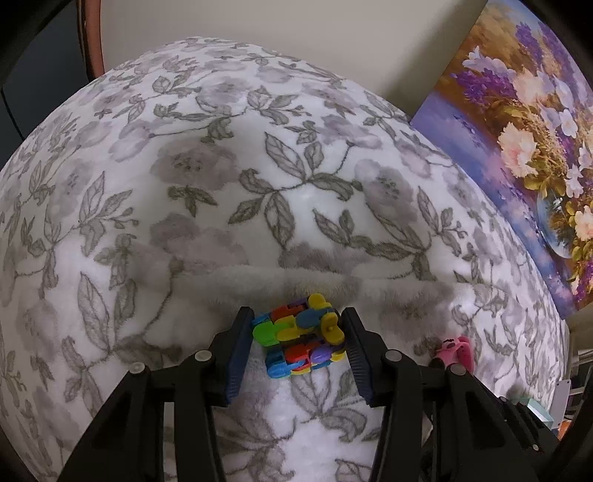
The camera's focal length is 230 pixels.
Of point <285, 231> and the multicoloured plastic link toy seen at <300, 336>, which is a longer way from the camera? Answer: point <285, 231>
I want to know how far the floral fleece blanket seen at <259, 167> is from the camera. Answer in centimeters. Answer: 16.9 centimeters
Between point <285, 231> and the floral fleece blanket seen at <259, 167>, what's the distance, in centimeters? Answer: 6.0 centimeters
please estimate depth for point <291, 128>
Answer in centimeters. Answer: 19.5 centimeters
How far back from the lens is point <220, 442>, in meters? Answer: 0.094 meters
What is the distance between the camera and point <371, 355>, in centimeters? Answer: 7.5 centimeters
